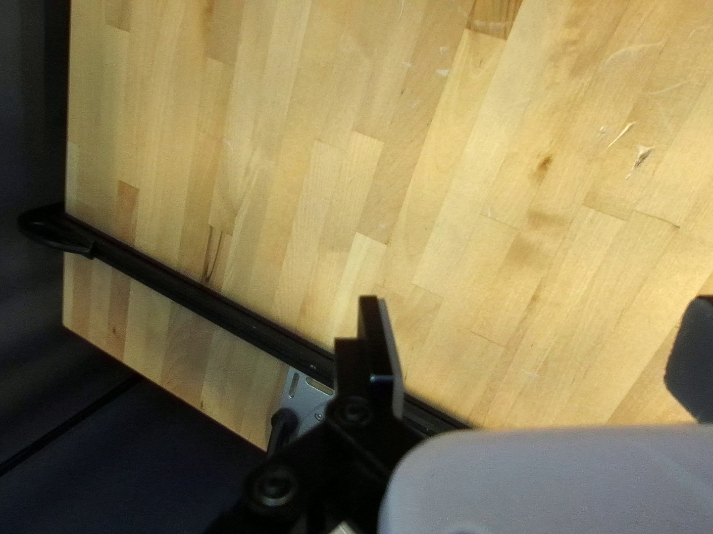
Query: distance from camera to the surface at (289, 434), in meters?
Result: 0.503 meters
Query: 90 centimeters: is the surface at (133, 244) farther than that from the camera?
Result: No
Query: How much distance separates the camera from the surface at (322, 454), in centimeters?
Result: 10.0 centimeters
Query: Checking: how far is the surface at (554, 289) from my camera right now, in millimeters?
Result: 378 millimeters
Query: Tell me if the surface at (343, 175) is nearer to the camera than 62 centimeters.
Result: Yes
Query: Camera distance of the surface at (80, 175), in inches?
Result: 20.9 inches
